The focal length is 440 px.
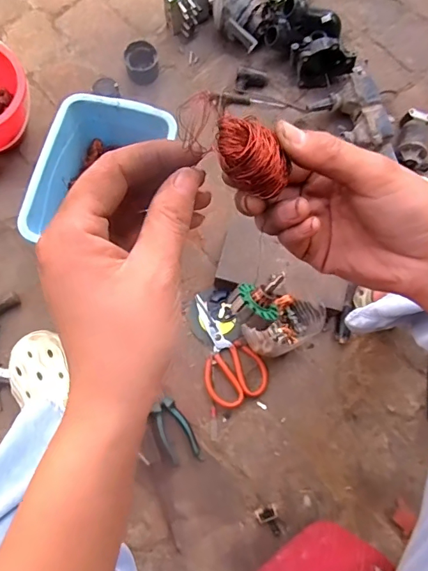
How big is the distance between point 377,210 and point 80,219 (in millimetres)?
148

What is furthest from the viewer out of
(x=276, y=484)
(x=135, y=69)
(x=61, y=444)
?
(x=135, y=69)

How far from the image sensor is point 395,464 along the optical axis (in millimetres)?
754

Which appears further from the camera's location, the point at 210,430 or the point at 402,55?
the point at 402,55

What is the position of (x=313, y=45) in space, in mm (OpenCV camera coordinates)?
(186, -447, 820)

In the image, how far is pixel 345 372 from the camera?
77.8 centimetres

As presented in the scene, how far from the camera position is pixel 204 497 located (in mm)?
725

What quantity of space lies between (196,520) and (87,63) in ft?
2.855

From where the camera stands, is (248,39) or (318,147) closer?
(318,147)

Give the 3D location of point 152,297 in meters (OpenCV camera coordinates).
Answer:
(-0.027, 0.005, 0.194)

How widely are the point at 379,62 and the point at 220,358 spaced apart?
0.684 meters

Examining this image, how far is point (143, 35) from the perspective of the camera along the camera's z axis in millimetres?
896

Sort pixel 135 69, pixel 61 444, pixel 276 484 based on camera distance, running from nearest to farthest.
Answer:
1. pixel 61 444
2. pixel 276 484
3. pixel 135 69

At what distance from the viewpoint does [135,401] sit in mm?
200

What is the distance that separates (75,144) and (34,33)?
1.085ft

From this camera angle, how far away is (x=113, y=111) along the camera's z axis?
28.08 inches

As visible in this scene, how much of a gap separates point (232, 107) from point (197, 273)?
13.36 inches

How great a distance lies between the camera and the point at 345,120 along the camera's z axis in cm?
86.4

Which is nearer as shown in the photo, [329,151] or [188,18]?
[329,151]

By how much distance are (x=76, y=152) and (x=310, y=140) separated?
0.616 m

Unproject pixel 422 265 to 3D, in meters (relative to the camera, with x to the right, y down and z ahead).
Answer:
(0.116, -0.011, 0.245)

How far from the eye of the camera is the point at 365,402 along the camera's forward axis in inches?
30.29

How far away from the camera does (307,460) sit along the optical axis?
74.7 cm
